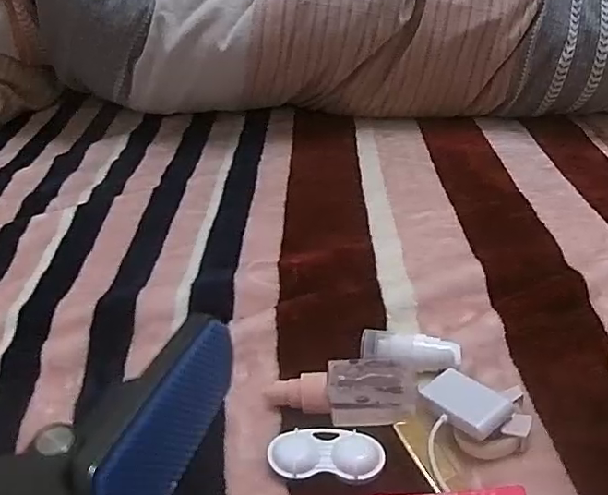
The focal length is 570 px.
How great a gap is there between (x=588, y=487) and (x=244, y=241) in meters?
0.326

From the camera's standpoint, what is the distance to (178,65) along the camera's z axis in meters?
0.597

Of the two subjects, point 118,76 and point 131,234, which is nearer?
point 131,234

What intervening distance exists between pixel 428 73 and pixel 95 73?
0.404 m

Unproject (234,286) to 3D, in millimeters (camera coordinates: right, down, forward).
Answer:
(-52, 30, 422)

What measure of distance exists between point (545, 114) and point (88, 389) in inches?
23.78

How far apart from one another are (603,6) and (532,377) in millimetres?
462

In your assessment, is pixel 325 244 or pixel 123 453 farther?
pixel 325 244

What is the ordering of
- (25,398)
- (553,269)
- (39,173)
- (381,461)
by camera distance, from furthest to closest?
1. (39,173)
2. (553,269)
3. (25,398)
4. (381,461)

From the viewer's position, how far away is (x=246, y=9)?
0.569 meters

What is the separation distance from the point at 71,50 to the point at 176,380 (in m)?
0.625

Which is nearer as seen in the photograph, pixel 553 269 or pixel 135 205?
pixel 553 269

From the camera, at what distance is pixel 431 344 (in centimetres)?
34.6

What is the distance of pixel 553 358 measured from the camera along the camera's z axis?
0.345 m

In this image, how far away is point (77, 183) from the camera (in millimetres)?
573

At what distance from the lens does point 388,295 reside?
40.6 cm

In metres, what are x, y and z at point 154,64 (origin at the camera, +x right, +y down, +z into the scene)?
(-0.176, -0.193, 0.599)

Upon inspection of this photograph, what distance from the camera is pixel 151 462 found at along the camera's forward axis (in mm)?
92

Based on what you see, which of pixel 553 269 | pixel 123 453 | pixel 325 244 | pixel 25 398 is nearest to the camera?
pixel 123 453

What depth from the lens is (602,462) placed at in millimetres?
278

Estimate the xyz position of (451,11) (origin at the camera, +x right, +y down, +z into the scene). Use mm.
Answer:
(158, -263, 578)

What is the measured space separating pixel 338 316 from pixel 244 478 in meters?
0.140

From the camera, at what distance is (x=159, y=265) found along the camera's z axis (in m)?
0.460
